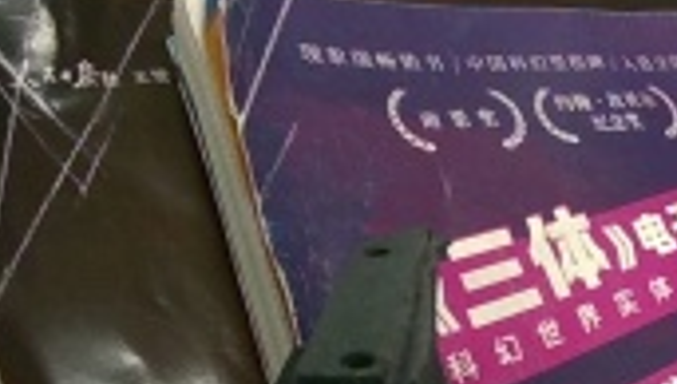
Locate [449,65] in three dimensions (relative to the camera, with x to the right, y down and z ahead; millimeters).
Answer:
(22, -25, 171)

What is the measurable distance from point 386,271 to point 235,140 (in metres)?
0.055

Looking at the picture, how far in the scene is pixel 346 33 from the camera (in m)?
0.164

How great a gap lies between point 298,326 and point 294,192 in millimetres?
24

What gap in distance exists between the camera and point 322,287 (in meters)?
0.130

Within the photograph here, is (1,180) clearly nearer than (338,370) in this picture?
No

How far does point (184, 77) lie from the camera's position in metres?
0.156

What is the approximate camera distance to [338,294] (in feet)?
0.288

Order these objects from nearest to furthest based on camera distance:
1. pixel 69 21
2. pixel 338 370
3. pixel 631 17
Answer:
pixel 338 370 < pixel 69 21 < pixel 631 17

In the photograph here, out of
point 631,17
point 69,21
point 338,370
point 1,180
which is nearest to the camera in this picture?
point 338,370

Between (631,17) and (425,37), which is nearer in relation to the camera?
(425,37)

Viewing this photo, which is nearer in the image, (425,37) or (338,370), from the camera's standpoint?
(338,370)

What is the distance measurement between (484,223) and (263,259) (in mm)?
42

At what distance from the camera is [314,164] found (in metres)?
0.143

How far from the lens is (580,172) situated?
16.6 cm

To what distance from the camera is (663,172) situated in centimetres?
17.4

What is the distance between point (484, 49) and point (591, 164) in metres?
0.033

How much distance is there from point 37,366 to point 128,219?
0.090ft

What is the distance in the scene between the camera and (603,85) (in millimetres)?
183

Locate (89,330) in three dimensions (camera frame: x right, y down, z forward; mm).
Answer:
(-34, 20, 128)

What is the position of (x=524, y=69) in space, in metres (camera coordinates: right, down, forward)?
(0.039, -0.026, 0.177)

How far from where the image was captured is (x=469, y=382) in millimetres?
132

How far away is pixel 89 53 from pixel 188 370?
5.8 cm
